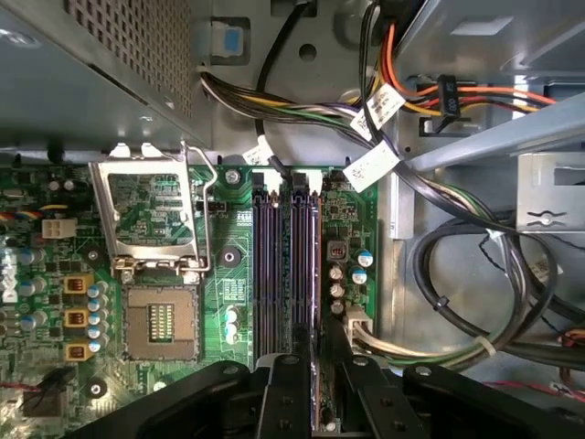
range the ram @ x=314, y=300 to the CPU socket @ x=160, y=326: 90 millimetres
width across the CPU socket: 40 millimetres
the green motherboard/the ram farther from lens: the green motherboard
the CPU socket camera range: 198 millimetres
